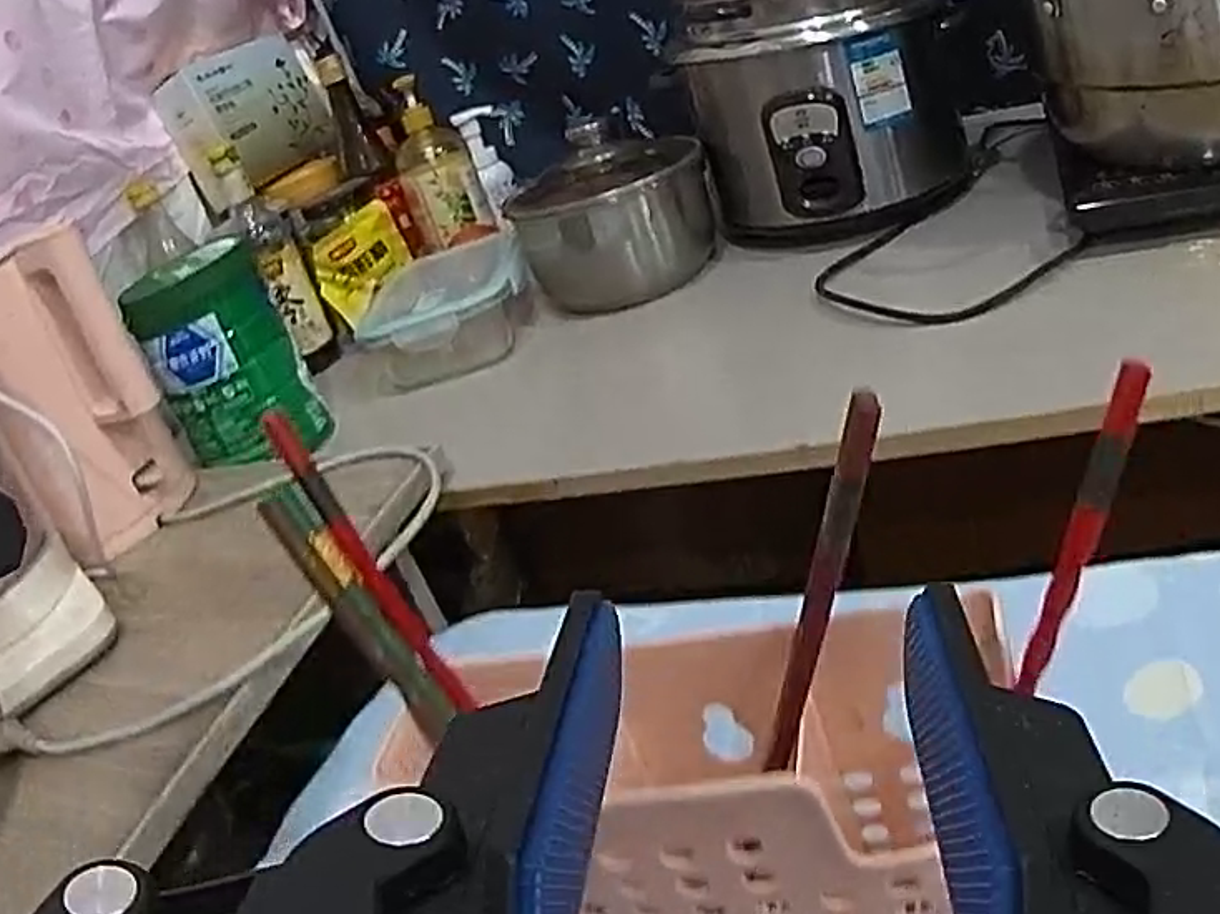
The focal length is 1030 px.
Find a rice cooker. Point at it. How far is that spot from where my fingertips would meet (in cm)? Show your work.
Where the fingertips would meet: pixel (770, 653), depth ≈ 12.9 cm
Rice cooker: pixel (805, 44), depth ≈ 80.8 cm
Ahead = object depth - fingertip depth = 80.8 - 12.9 = 67.9 cm
Right of the fingertips ≈ 3.4 cm
Down from the fingertips ≈ -30.0 cm
Distance = sqrt(ahead^2 + right^2 + down^2) = sqrt(67.9^2 + 3.4^2 + (-30.0)^2) = 74.3 cm
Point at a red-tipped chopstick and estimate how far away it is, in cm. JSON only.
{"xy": [1109, 447], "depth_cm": 25.9}
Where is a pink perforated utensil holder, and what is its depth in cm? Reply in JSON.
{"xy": [758, 913], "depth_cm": 26.5}
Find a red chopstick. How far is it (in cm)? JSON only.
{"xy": [278, 426], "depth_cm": 29.8}
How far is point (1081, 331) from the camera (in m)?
0.64
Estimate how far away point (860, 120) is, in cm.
83.2
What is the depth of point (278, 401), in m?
0.77
